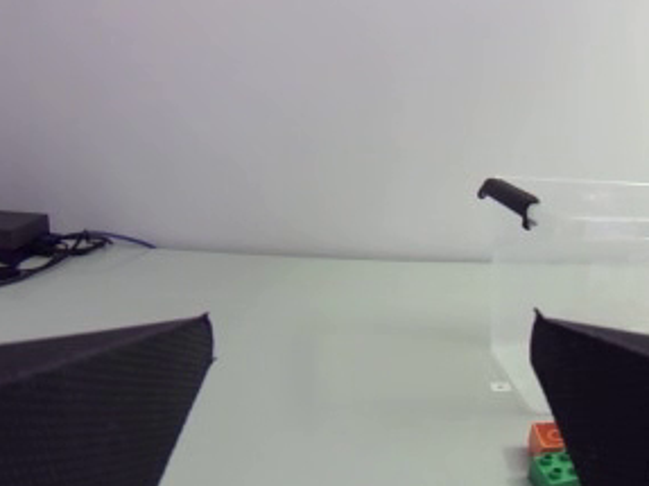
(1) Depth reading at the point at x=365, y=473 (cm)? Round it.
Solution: approximately 34 centimeters
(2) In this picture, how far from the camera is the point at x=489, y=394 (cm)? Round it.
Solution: approximately 43 centimeters
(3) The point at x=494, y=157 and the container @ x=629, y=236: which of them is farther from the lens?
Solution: the point at x=494, y=157
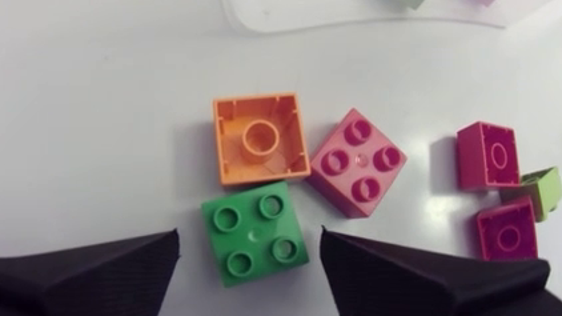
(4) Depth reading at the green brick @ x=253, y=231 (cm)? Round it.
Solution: approximately 10 centimeters
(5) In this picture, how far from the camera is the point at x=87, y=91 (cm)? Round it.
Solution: approximately 12 centimeters
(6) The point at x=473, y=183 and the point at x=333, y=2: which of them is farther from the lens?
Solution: the point at x=333, y=2
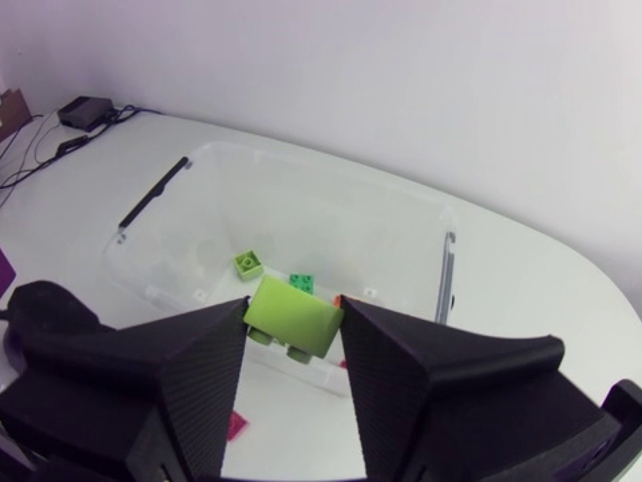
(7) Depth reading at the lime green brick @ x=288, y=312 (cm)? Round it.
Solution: approximately 10 centimeters
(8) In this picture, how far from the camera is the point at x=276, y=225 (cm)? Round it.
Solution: approximately 36 centimeters
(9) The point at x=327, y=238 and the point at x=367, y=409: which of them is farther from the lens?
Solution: the point at x=327, y=238
